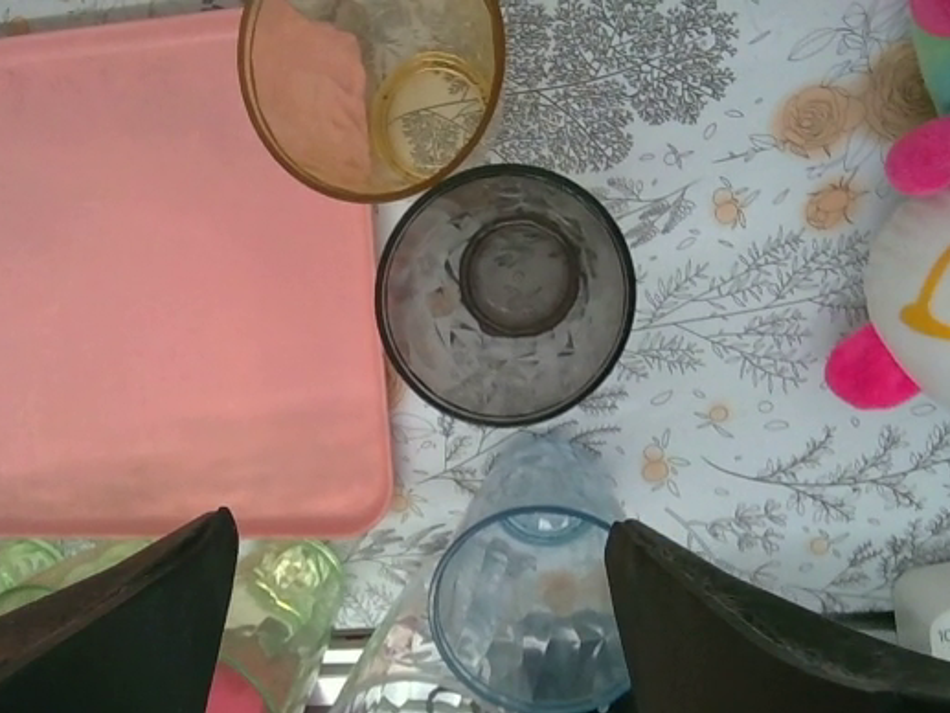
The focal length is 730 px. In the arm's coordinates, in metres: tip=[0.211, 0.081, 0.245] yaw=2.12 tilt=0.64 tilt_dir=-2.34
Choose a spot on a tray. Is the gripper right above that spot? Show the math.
Tray: at (76, 276)
Where the gripper would land: (476, 424)
Gap right in the picture ≈ -0.240 m
Gap up in the picture ≈ 0.041 m
Picture right, in the arm's axes = (cos(yaw), sin(yaw)) = (cos(2.12), sin(2.12)) = (-0.522, 0.853)
Picture up, in the arm's axes = (-sin(yaw), cos(yaw)) = (-0.853, -0.522)
Move = gap right × picture right + gap up × picture up = -0.240 × (-0.522, 0.853) + 0.041 × (-0.853, -0.522) = (0.090, -0.226) m
Goal = tip + move = (0.211, 0.081) + (0.090, -0.226) = (0.301, -0.145) m
Length of the move = √(0.090² + (-0.226)²) = 0.243 m
Lined up (within 0.02 m)? 0.243 ≥ 0.02, so no
